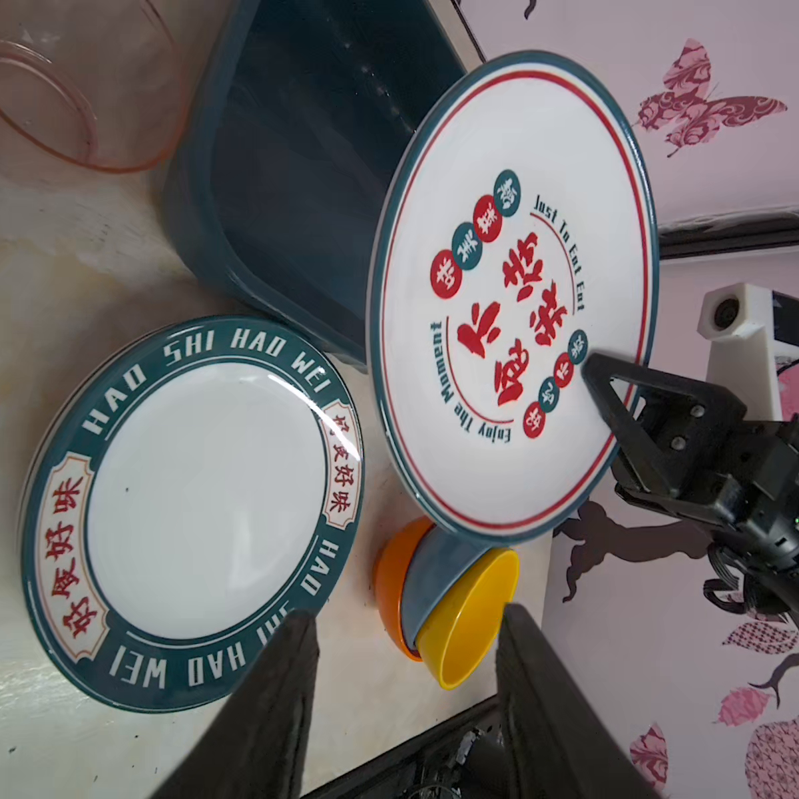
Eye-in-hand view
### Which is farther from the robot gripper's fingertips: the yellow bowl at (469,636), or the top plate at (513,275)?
the yellow bowl

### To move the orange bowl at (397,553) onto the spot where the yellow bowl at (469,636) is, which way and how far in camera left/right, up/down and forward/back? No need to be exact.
6 cm right, then 6 cm down, then 0 cm back

